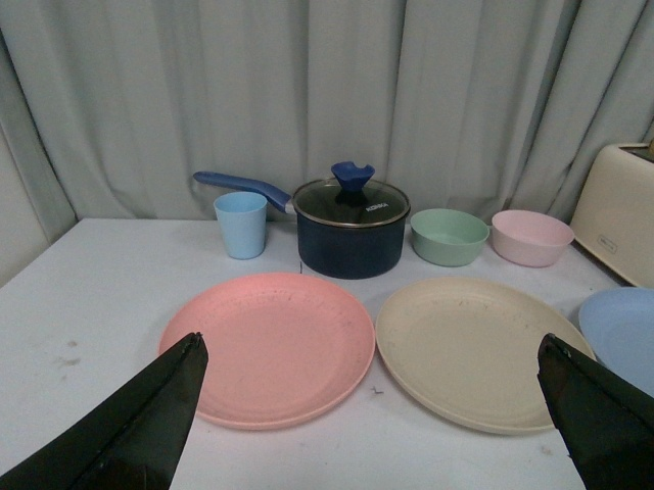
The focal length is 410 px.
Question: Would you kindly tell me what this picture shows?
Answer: It shows colourful plates, bowls, a cup and a lidded pot on a white table in front of grey curtains, with two dark gripper fingers in the foreground.

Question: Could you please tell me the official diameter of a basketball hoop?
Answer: 18 inches (about 46 cm).

Question: the spot at <576, 409> vs the spot at <417, 376>, which is further away
Tell me briefly.
Answer: The spot at <417, 376>, I'd say.

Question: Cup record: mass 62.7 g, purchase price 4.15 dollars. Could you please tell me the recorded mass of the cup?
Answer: The recorded mass of the cup is 62.7 g.

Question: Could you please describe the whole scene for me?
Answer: A white tabletop holds a pink plate, a beige plate and part of a blue plate at the right edge. Behind them are a light blue cup, a dark blue pot with a glass lid, a green bowl, a pink bowl and a cream-coloured appliance that looks like a toaster. Grey curtains hang in the background, and two dark gripper fingers reach in from the bottom corners.

Question: Find which of the spot at <465, 251> and the beige plate at <478, 351> lies farther from the camera. Tell me briefly.
Answer: The spot at <465, 251>, by depth.

Question: If I'm looking through this camera, how far away is the pink plate at <269, 345>? Tell me briefly.
Answer: Approximately 45.3 cm.

Question: Is the spot at <95, 235> nearer to the point the photo was taken from than the spot at <126, 422>?
Answer: no

